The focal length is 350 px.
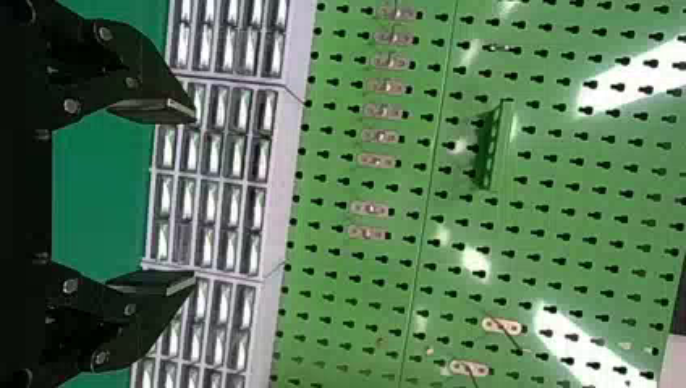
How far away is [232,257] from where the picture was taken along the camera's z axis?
1.968 ft

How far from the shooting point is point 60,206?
1.474 feet

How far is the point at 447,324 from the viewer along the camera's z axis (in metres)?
0.722

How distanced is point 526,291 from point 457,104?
15.87 inches

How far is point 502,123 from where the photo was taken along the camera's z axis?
0.613 m

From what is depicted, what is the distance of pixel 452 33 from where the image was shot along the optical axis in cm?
69.0

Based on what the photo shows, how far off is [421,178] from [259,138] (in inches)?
13.02

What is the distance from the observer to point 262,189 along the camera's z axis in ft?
1.941

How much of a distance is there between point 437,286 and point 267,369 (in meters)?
0.394

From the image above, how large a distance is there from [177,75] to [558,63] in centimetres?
71.0

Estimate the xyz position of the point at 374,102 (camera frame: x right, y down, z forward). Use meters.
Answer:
(0.061, -0.194, 0.714)

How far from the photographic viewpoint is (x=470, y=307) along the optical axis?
2.348 ft

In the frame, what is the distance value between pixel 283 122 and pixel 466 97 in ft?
1.196

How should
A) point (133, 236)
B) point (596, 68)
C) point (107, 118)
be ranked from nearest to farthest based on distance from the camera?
1. point (107, 118)
2. point (133, 236)
3. point (596, 68)

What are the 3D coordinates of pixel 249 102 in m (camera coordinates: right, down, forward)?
(-0.157, -0.157, 0.579)

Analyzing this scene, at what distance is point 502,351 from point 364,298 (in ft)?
0.988

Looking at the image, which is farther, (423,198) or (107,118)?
(423,198)

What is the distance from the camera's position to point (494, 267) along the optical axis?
70.5 centimetres

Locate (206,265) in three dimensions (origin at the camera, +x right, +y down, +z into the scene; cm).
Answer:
(-24.1, 12.0, 60.6)

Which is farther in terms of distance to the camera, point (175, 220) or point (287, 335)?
point (287, 335)

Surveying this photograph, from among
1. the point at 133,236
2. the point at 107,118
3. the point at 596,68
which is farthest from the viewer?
the point at 596,68

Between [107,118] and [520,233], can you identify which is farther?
[520,233]

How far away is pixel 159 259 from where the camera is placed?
61.5 centimetres
